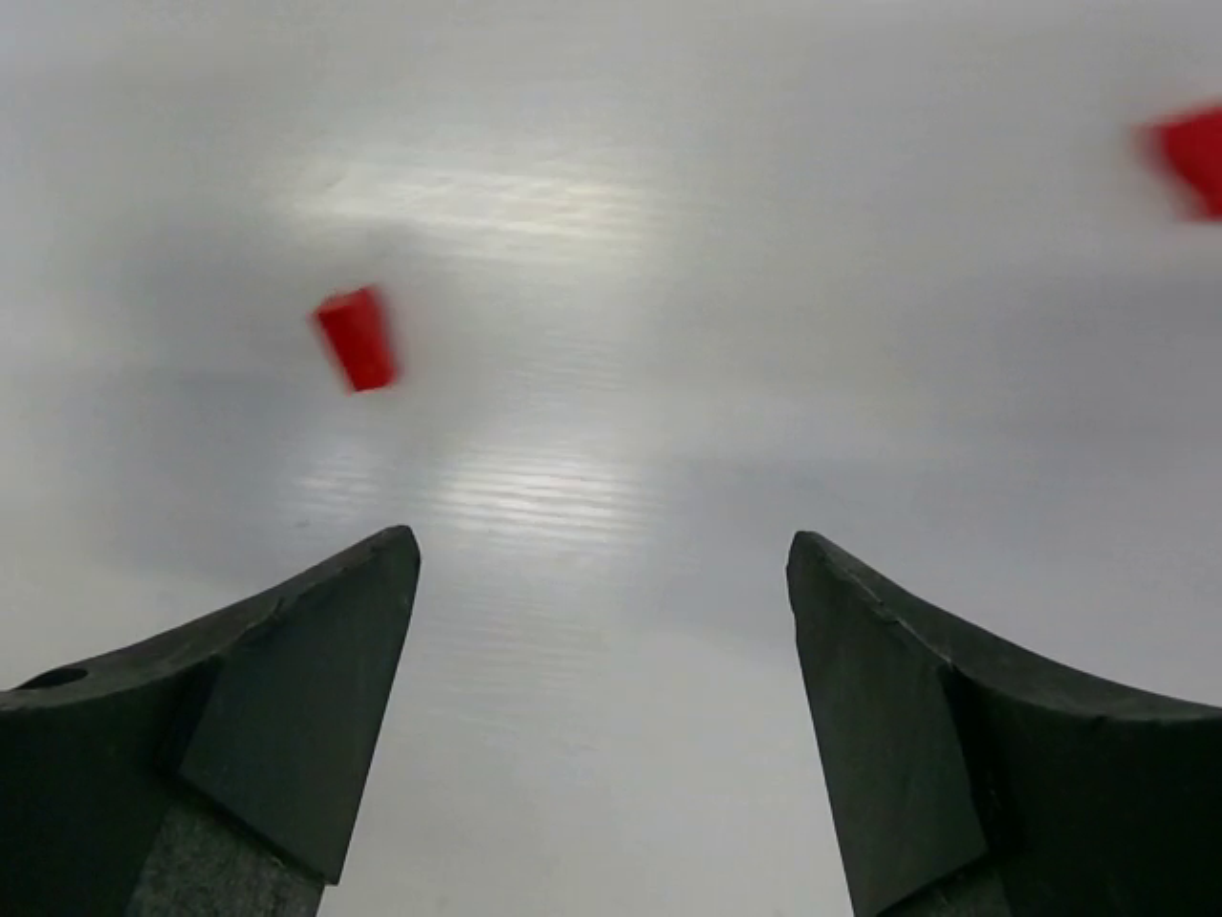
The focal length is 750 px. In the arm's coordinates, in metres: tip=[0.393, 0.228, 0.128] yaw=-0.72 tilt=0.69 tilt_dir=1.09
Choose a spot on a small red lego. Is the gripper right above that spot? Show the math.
Small red lego: pixel (354, 323)
Spot straight below the gripper: (676, 439)
Gap right in the image ≈ -0.107 m
Gap up in the image ≈ 0.039 m
Image right, in the arm's axes = (cos(yaw), sin(yaw)) = (cos(-0.72), sin(-0.72)) = (0.752, -0.659)
Image up, in the arm's axes = (-sin(yaw), cos(yaw)) = (0.659, 0.752)
Move = gap right * image right + gap up * image up = -0.107 * (0.752, -0.659) + 0.039 * (0.659, 0.752) = (-0.055, 0.100) m
New position = tip + move = (0.393, 0.228) + (-0.055, 0.100) = (0.338, 0.328) m
Length of the move = sqrt((-0.055)^2 + 0.100^2) = 0.114 m
Lined up (within 0.02 m)? 0.114 >= 0.02, so no
